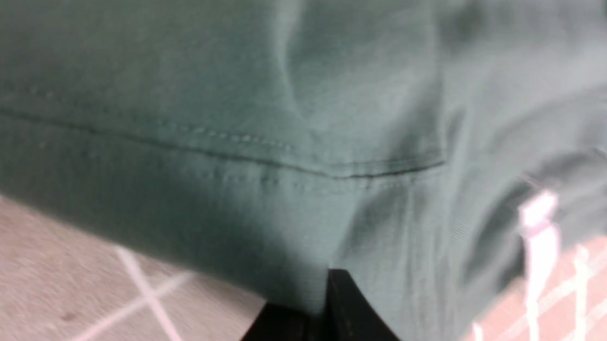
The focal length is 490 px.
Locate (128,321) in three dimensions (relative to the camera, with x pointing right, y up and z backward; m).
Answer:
(-0.054, -0.047, -0.152)

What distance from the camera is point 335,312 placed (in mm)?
93

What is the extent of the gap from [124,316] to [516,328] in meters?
0.24

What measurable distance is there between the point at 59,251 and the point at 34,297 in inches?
0.55

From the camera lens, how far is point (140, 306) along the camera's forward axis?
6.01 inches

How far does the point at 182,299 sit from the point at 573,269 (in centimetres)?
26.8

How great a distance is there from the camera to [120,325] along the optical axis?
15.0 centimetres

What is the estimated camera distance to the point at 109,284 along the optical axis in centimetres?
14.5

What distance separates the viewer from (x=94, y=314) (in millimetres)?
144

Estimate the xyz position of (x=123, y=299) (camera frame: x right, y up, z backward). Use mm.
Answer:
(-55, -39, -149)

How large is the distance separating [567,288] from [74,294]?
30.4 centimetres

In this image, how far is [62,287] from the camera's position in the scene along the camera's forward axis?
137mm

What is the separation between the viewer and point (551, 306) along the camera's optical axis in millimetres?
318

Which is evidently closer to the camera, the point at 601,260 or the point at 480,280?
the point at 480,280

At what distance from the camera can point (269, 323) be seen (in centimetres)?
8.8

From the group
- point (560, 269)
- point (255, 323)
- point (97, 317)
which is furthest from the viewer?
point (560, 269)

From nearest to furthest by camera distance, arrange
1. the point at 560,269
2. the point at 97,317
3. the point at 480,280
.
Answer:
the point at 97,317 → the point at 480,280 → the point at 560,269

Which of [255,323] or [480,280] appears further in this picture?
[480,280]

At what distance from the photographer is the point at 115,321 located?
14.9 cm

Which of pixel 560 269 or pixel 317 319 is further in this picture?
pixel 560 269

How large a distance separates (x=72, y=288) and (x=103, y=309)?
1.2 centimetres

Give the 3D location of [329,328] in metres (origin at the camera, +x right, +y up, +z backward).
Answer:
(0.005, -0.030, -0.093)

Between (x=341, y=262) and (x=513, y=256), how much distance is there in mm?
123
